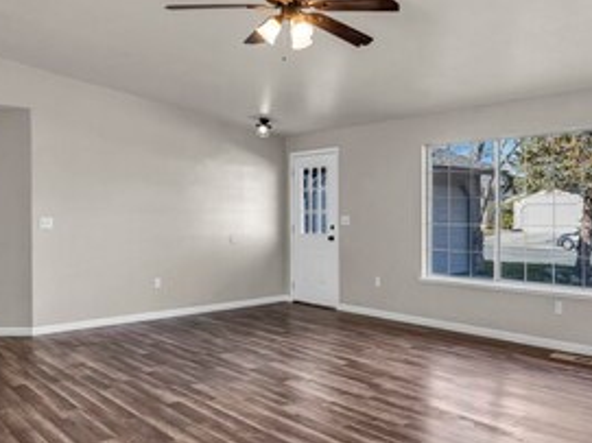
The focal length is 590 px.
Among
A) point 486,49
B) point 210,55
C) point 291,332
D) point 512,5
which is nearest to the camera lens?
point 512,5

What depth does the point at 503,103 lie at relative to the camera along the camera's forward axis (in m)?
5.59

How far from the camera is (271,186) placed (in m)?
8.38

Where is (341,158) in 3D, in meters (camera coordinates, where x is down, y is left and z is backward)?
(-0.82, -0.64, -7.57)

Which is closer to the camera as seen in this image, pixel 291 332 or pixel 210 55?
pixel 210 55

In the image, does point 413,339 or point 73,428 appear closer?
point 73,428

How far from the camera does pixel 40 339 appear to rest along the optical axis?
6.35 m

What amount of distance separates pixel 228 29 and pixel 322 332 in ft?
10.6

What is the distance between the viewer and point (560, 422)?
3400 millimetres

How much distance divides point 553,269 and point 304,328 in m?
2.75

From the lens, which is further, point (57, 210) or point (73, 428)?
point (57, 210)

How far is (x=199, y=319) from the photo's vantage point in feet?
23.7

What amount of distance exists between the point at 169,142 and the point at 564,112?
4.56 m

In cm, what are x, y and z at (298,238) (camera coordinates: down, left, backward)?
(25, -10, -837)

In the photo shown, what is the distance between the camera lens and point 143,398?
432 centimetres

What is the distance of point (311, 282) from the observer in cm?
813

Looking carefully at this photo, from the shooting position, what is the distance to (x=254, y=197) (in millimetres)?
8199

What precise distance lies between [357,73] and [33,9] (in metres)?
2.57

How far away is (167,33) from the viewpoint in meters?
4.93

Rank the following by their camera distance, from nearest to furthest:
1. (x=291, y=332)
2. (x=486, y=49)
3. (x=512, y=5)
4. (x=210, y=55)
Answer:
(x=512, y=5) → (x=486, y=49) → (x=210, y=55) → (x=291, y=332)

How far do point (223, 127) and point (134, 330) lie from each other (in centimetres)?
279

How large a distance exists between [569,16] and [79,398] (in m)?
4.17

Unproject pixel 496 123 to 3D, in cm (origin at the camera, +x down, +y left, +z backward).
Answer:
(-99, -205, -568)
